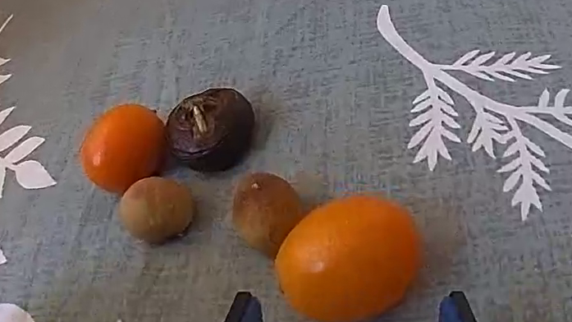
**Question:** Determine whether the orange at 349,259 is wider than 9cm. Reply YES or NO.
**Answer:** NO

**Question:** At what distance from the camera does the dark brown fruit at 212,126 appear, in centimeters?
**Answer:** 19.9cm

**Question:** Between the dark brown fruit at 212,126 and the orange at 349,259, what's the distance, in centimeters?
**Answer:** 9.3cm

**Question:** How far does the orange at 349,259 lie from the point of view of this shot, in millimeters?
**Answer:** 139mm

